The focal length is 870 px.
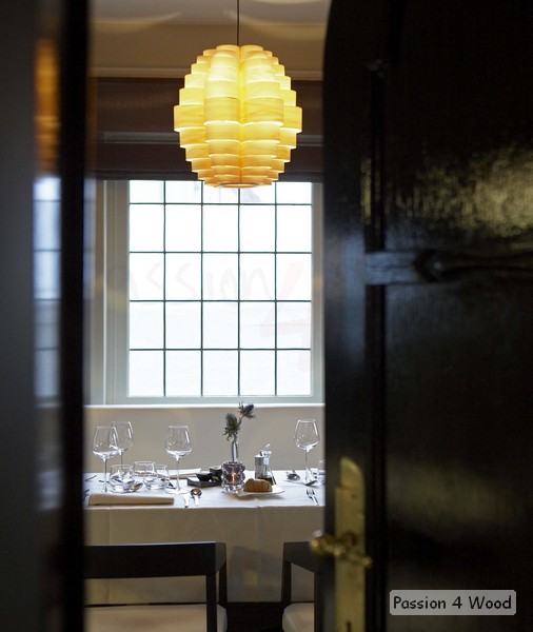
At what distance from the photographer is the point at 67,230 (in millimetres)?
1204

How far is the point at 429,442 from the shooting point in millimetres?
1527

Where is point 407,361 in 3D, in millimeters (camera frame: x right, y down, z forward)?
(246, 80, 1521)

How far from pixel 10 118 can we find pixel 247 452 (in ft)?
14.2

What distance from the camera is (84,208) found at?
1.23m

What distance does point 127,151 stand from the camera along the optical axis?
542 cm

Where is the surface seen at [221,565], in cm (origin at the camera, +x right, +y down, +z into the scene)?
(-13, 75, 262)

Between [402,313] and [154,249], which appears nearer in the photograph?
[402,313]

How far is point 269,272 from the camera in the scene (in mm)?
5891

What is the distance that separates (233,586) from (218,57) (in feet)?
6.42

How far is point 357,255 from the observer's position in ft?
4.95

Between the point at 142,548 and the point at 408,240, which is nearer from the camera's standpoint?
the point at 408,240

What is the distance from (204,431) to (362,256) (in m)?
3.95

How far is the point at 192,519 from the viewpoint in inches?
120

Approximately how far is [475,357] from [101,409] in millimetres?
4093

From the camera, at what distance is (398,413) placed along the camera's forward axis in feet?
4.97

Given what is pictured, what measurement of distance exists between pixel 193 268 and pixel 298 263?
0.71 meters

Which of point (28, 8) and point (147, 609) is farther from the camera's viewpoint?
point (147, 609)

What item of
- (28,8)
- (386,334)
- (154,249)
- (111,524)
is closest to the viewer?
(28,8)

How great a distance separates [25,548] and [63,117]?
0.58 m

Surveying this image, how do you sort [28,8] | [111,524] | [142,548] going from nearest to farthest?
1. [28,8]
2. [142,548]
3. [111,524]

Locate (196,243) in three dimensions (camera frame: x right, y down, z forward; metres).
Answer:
(-0.47, -0.49, 5.85)

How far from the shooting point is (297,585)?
10.1 feet
